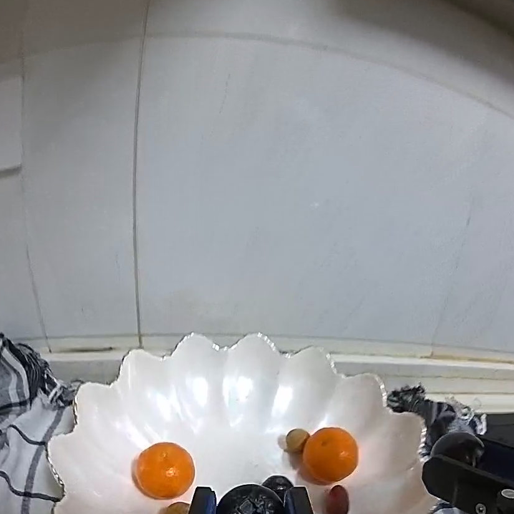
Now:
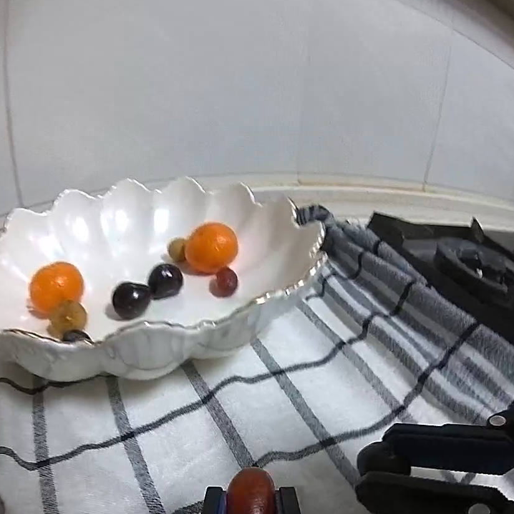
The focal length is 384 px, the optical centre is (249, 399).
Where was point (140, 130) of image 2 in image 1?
[279, 280]
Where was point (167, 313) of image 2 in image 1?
out of view
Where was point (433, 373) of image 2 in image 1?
out of view
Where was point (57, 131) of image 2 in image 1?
[187, 263]
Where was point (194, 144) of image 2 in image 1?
[334, 304]
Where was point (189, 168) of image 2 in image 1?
[323, 328]
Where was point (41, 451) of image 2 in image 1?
out of view
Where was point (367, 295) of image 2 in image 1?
out of view
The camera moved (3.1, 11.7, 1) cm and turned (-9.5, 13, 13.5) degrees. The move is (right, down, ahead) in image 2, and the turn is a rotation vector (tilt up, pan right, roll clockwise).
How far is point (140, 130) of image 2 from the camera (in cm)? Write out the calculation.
Match in image 1: (279, 280)
Lens distortion: too large to triangulate
Estimated depth ≈ 32.2 cm
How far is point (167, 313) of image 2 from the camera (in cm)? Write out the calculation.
Match in image 1: out of view, so can't triangulate
Estimated depth ≈ 27.9 cm
